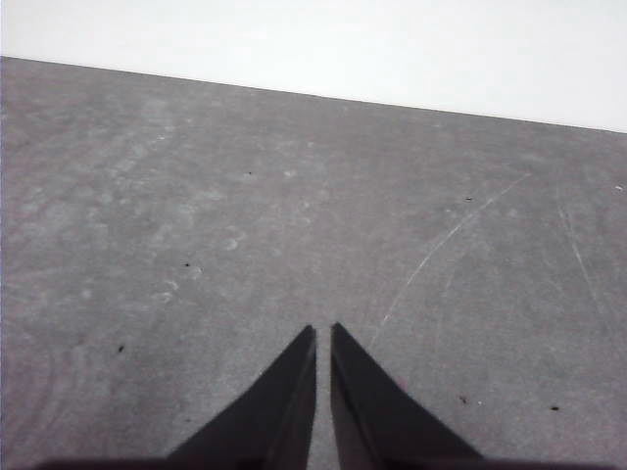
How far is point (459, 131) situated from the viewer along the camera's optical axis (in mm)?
634

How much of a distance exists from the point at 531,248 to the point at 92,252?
36.0 centimetres

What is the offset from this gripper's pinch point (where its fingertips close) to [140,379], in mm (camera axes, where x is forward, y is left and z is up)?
(116, 98, -49)

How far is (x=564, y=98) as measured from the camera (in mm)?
678

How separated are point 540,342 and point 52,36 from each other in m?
0.767

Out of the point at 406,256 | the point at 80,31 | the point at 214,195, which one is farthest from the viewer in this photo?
the point at 80,31

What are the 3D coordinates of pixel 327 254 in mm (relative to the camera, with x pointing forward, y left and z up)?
(354, -5, -17)

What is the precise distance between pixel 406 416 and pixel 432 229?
0.339 m

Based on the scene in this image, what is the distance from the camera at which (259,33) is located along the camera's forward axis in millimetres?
653

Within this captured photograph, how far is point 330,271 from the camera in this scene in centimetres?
33.6

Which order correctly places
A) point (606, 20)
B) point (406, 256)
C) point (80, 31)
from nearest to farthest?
point (406, 256)
point (606, 20)
point (80, 31)

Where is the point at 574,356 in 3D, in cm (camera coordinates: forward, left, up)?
(29.0, -16.5, -8.1)

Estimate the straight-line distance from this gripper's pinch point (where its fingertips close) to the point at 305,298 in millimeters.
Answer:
186

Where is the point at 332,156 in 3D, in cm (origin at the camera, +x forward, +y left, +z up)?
(51.5, -1.3, 9.1)

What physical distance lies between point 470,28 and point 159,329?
0.593m

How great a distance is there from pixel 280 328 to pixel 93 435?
11.4cm

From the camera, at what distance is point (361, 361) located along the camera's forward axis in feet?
0.320

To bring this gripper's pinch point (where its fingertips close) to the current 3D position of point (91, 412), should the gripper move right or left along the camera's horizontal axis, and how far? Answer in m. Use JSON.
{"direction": "left", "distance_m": 0.115}

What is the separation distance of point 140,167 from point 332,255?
222 millimetres

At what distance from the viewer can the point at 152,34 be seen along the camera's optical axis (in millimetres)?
662

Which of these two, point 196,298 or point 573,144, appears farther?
point 573,144

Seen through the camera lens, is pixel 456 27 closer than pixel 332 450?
No

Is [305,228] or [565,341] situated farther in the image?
[305,228]

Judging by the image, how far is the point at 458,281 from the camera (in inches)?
13.51

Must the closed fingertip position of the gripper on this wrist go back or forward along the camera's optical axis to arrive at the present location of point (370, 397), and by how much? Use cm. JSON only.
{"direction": "back", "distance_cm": 4.0}

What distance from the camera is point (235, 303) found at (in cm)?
29.7

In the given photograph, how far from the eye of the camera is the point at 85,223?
0.351 m
